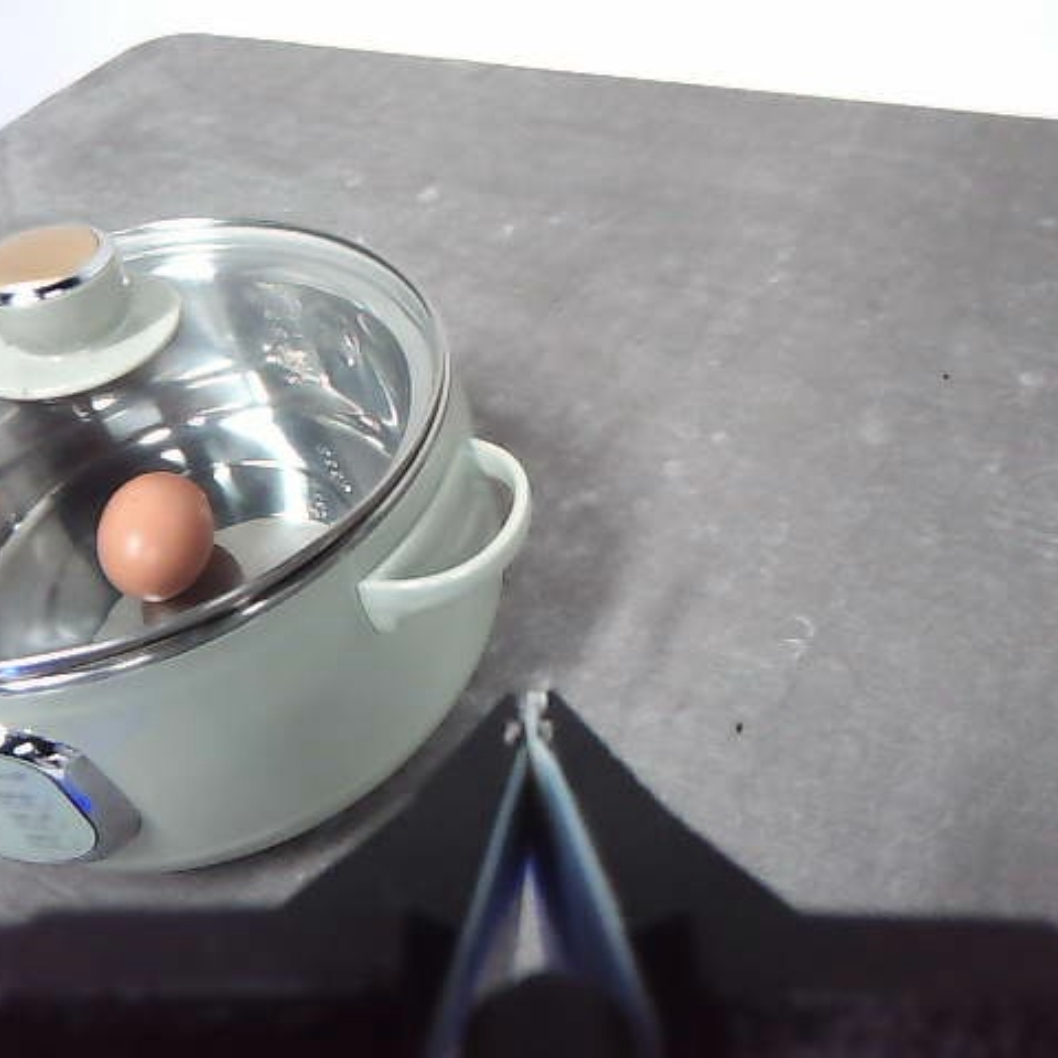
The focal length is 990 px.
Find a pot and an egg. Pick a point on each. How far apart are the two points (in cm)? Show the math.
Pot: pixel (45, 715), depth ≈ 28.0 cm
Egg: pixel (157, 523), depth ≈ 38.0 cm
Offset in the image plane ≈ 5.4 cm
Depth offset = 38.0 − 28.0 = 10.0 cm
Distance = √(offset in the image plane² + depth offset²) = √(5.4² + 10.0²) = 11.4 cm
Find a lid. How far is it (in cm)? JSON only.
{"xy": [276, 375], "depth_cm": 43.4}
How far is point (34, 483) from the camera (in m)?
0.409
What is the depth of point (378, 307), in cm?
38.9
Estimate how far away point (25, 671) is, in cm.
27.2
